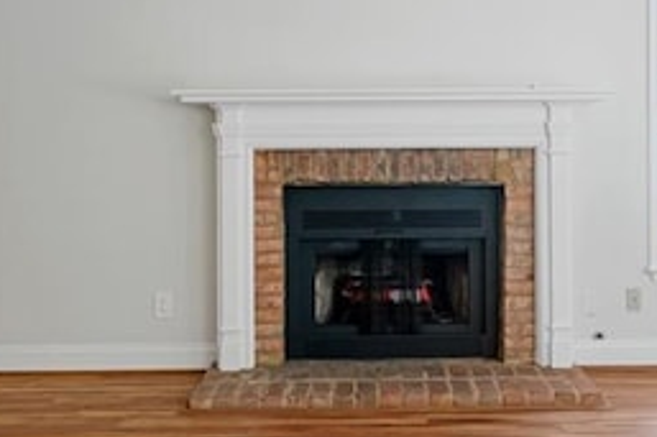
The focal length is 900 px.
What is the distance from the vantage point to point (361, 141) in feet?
14.8

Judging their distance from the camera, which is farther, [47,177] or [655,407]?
[47,177]

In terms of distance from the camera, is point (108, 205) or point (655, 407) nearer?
point (655, 407)

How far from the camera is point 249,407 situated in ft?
13.2

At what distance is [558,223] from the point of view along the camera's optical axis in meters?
4.51

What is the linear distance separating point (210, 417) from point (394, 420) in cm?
79

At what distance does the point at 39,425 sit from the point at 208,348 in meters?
1.01

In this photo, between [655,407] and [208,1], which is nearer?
[655,407]

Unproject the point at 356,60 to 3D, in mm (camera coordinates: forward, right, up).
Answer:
(4642, 150, 825)

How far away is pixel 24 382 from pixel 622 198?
318 centimetres

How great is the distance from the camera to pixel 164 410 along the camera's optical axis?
4124 millimetres

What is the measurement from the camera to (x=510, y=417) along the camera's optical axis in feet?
12.7

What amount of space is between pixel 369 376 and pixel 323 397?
35cm

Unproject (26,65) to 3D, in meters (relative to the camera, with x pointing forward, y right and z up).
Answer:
(4.73, -1.55, 0.80)

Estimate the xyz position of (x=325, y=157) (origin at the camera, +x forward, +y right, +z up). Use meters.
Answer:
(4.56, -0.01, 0.31)

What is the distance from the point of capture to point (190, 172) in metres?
4.71

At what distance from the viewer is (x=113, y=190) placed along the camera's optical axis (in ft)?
15.6

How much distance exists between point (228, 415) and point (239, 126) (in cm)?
140

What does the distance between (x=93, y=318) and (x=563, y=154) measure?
2.55 metres

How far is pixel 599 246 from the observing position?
465 cm

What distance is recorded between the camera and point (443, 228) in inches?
181
